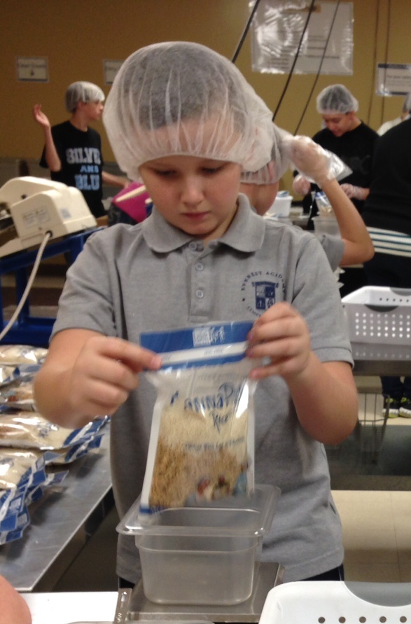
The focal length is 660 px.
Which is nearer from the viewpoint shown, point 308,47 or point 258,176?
point 258,176

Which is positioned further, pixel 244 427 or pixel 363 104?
pixel 363 104

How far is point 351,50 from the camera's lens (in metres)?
5.73

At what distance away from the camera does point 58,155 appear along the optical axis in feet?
14.0

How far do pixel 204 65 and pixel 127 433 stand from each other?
47 centimetres

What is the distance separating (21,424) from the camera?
1213 millimetres

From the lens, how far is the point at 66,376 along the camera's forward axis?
27.9 inches

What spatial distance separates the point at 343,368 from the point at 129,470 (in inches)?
12.0

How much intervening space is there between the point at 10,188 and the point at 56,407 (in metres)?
1.50

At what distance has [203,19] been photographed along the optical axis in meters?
5.73

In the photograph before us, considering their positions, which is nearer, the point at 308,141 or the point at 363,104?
the point at 308,141

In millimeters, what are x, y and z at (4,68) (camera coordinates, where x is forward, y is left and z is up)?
(5996, 1832, 2214)

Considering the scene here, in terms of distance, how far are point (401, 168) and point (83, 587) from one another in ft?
7.00

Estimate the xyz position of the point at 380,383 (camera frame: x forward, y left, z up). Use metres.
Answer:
(3.47, -0.92, -0.38)

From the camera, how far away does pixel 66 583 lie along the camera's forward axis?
4.07 feet

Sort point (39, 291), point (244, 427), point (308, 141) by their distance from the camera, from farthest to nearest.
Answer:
point (39, 291), point (308, 141), point (244, 427)

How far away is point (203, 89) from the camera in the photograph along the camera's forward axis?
2.63ft

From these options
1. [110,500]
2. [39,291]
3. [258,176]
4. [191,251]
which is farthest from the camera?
[39,291]

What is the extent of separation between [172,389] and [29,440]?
69 cm

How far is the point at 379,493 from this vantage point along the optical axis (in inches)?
98.7

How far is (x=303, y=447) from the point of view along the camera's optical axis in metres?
0.82

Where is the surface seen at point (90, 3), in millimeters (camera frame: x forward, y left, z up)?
(5766, 1006, 2700)

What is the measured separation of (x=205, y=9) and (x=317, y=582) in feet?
19.5
